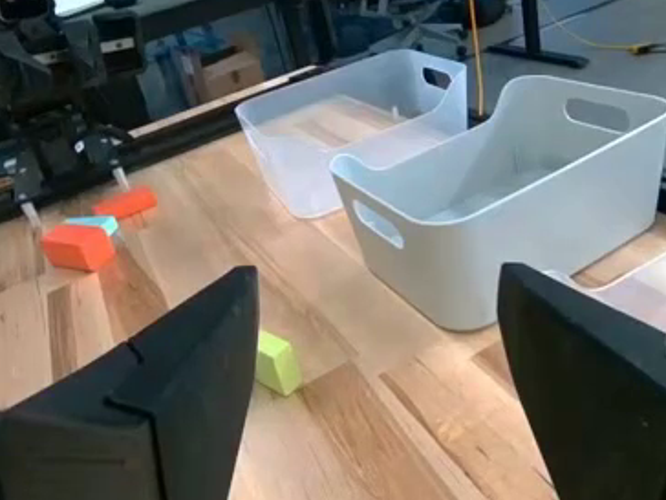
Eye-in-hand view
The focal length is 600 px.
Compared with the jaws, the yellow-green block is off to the left.
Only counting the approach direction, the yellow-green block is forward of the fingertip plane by 179 millimetres.
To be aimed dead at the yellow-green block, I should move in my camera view down.
